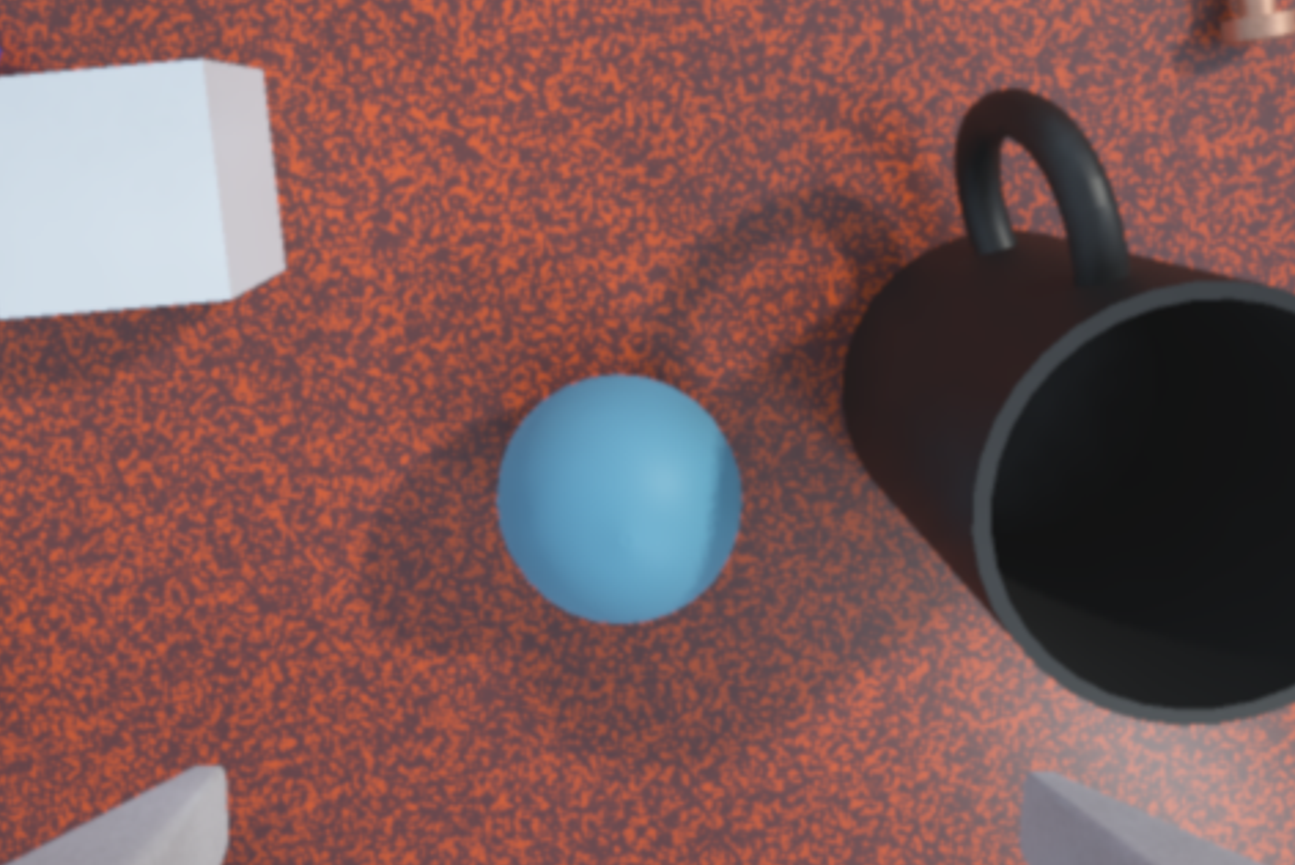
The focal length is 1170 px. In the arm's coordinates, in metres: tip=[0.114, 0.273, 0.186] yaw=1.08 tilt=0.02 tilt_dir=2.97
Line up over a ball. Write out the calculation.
Ball: pixel (618, 498)
Where the gripper would land: (597, 552)
Gap right in the image ≈ 0.004 m
Gap up in the image ≈ 0.011 m
Image right, in the arm's axes = (cos(yaw), sin(yaw)) = (cos(1.08), sin(1.08)) = (0.471, 0.882)
Image up, in the arm's axes = (-sin(yaw), cos(yaw)) = (-0.882, 0.471)
Move = gap right × image right + gap up × image up = 0.004 × (0.471, 0.882) + 0.011 × (-0.882, 0.471) = (-0.008, 0.009) m
New position = tip + move = (0.114, 0.273) + (-0.008, 0.009) = (0.106, 0.282) m
Distance to move = √((-0.008)² + 0.009²) = 0.012 m
Lined up before moving (within 0.02 m)? 0.012 < 0.02, so yes
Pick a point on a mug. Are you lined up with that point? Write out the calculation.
Mug: pixel (1142, 457)
Where the gripper would land: (597, 552)
Gap right in the image ≈ 0.137 m
Gap up in the image ≈ 0.007 m
Image right, in the arm's axes = (cos(yaw), sin(yaw)) = (cos(1.08), sin(1.08)) = (0.471, 0.882)
Image up, in the arm's axes = (-sin(yaw), cos(yaw)) = (-0.882, 0.471)
Move = gap right × image right + gap up × image up = 0.137 × (0.471, 0.882) + 0.007 × (-0.882, 0.471) = (0.058, 0.124) m
New position = tip + move = (0.114, 0.273) + (0.058, 0.124) = (0.172, 0.397) m
Distance to move = √(0.058² + 0.124²) = 0.137 m
Lined up (within 0.02 m)? 0.137 ≥ 0.02, so no
